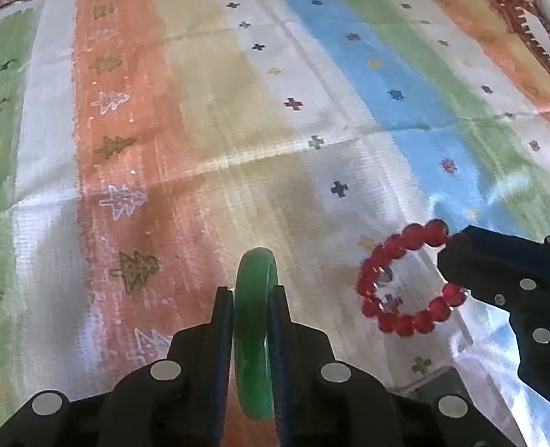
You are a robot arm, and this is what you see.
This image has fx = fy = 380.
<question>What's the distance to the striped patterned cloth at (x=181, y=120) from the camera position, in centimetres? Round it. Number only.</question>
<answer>37</answer>
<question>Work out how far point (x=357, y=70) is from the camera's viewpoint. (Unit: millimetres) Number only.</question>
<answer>450</answer>
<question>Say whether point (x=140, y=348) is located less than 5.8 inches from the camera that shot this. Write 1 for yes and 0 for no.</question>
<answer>0</answer>
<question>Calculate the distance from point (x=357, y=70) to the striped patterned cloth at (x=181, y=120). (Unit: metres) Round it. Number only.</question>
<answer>0.23</answer>
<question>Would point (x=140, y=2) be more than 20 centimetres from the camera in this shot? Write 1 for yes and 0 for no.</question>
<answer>1</answer>
